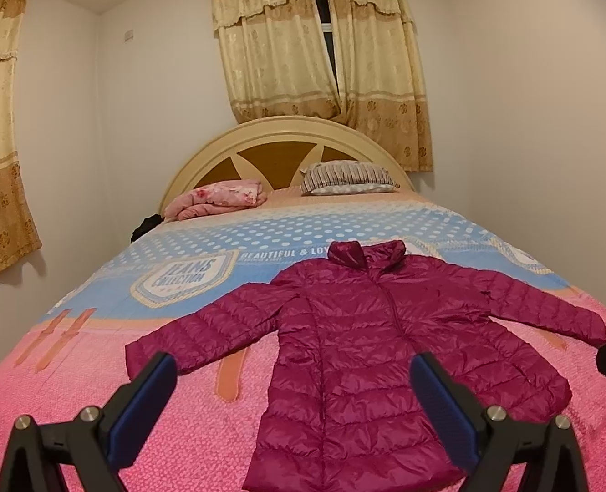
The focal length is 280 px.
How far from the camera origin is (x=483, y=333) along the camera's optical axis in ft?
1.293

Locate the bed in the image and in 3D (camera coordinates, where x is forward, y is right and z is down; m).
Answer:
[190,486], at (0.205, -0.126, 0.270)

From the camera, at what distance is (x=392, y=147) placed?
188.1cm

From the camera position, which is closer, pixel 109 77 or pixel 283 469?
pixel 283 469

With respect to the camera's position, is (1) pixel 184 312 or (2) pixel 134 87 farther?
(2) pixel 134 87

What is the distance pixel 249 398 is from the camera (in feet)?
1.119

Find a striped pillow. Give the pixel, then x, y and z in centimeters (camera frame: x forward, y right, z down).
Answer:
(347, 177), at (165.4, 27.1, -42.3)

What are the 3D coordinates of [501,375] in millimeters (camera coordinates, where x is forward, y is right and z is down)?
(292, 292, 177)

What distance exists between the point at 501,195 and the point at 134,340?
216.4 cm

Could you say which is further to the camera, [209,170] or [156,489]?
[209,170]

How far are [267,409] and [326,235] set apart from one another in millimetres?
713

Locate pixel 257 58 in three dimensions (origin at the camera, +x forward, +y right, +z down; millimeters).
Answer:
(1665, -312, -1370)

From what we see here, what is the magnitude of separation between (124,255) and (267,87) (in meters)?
1.479

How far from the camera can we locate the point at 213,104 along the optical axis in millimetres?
1774

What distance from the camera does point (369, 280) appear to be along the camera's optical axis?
0.621 m

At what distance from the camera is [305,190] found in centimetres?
164.8

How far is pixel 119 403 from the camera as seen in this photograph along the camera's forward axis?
6.3 centimetres

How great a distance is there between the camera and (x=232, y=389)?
35.8 centimetres

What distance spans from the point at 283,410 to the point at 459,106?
2.340 metres
